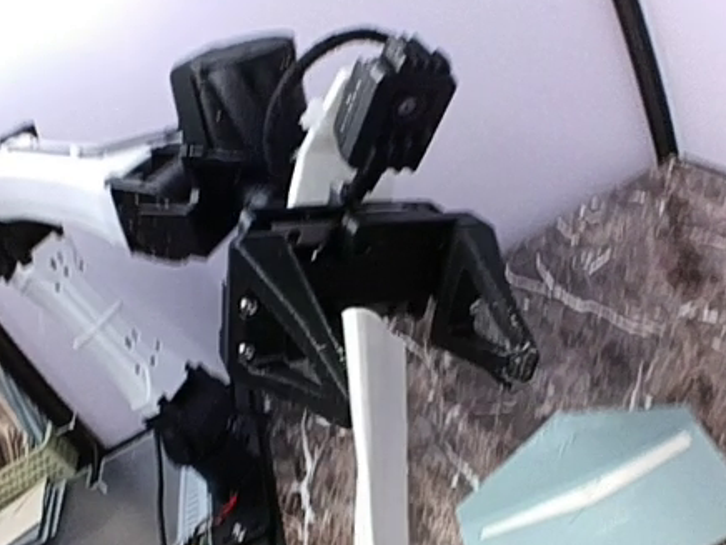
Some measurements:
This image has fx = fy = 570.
| point [510, 194] camera range | 79.1 cm. |
| depth at point [255, 347] | 22.4 cm. |
| point [465, 70] depth estimate | 71.6 cm. |
| point [318, 490] behind point [242, 324] (depth) | 32.4 cm. |
| point [297, 20] ↔ point [318, 490] distance | 53.4 cm. |
| point [297, 20] depth estimate | 64.4 cm. |
| point [621, 282] range from camera | 60.3 cm. |
